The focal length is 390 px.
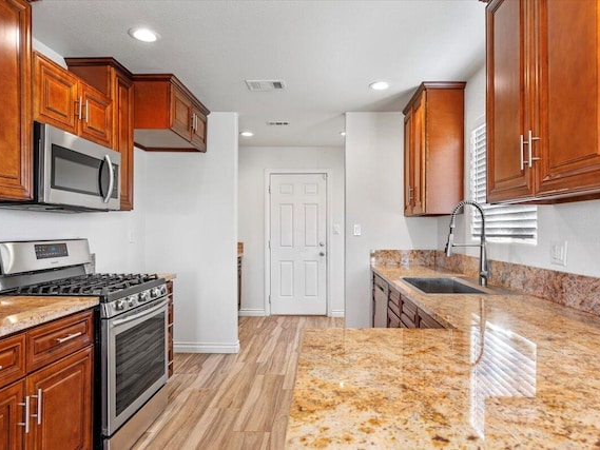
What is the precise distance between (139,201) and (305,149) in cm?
245

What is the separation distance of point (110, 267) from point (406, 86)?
112 inches

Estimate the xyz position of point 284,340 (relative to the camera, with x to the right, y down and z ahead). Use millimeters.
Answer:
(-173, 1281, 4305)

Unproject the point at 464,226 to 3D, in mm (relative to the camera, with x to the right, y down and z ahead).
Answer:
(1300, 8, 3051)

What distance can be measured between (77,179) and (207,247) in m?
1.79

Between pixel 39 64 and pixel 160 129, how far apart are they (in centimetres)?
101

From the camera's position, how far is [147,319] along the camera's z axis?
2.36 m

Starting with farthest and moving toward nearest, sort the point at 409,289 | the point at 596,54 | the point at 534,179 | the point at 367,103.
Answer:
the point at 367,103 > the point at 409,289 > the point at 534,179 > the point at 596,54

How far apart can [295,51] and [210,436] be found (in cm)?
244

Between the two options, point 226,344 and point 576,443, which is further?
point 226,344

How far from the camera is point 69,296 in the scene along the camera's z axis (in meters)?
1.97

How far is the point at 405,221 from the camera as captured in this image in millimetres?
3748

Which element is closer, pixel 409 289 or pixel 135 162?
pixel 409 289

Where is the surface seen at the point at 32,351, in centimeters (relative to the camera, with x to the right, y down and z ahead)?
(-105, 50, 155)

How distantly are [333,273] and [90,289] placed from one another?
3675 millimetres

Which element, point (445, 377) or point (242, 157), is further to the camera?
point (242, 157)

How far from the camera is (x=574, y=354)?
1.05 m

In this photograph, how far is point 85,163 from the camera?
91.0 inches

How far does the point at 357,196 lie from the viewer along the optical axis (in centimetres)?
377

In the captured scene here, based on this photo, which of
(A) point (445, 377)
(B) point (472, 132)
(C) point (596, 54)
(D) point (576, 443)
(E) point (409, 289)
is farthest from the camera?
(B) point (472, 132)

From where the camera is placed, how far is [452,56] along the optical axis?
254cm

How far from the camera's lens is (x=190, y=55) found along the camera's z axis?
260 centimetres

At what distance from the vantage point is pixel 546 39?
4.33 feet
